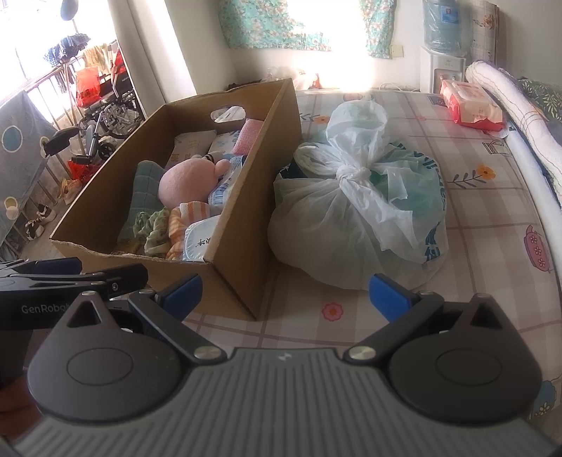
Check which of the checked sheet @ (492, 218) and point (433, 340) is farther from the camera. The checked sheet @ (492, 218).
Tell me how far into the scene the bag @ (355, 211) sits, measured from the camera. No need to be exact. 10 inches.
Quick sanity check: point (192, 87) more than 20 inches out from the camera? Yes.
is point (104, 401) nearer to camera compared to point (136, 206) Yes.
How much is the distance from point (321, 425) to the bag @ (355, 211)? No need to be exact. 9 inches.
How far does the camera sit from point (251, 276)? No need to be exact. 10 inches.
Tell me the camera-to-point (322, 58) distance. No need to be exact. 68 inches.
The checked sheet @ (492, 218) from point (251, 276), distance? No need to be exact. 13 inches.
